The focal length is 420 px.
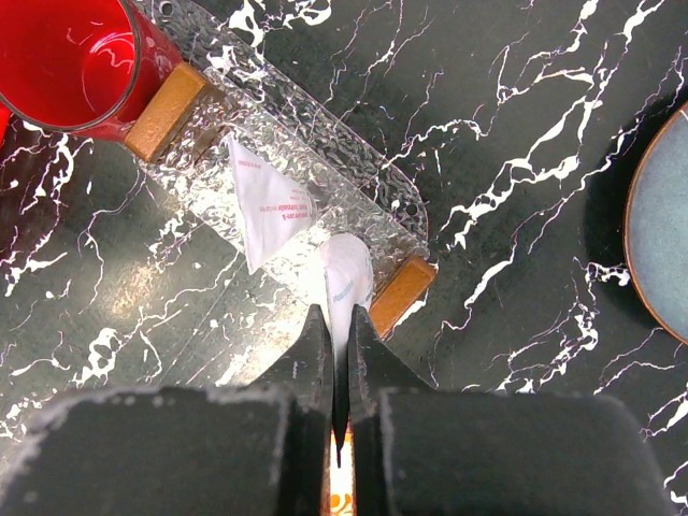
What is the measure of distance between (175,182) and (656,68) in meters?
0.34

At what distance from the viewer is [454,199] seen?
1.051ft

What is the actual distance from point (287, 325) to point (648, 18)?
0.35 meters

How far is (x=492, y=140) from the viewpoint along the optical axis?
12.32 inches

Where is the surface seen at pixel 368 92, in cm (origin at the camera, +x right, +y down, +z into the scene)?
(1.5, -12.5, 31.0)

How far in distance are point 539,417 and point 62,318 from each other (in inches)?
15.70

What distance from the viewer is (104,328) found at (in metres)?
0.34

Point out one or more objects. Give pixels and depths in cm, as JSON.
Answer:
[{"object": "grey-blue plate", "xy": [661, 226], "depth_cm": 30.8}]

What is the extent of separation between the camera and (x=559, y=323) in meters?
0.33

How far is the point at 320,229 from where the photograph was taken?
253 mm

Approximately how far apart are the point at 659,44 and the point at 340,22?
0.23m

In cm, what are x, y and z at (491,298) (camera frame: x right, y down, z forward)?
(11.3, 2.8, 33.2)

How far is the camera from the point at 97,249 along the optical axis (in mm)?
332

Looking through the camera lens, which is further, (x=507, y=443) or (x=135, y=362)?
(x=135, y=362)

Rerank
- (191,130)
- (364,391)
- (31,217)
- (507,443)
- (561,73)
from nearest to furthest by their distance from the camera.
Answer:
(507,443) → (364,391) → (191,130) → (561,73) → (31,217)

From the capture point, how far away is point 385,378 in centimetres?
8.4

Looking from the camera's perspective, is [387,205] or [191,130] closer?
[191,130]

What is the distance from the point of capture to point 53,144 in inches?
12.61
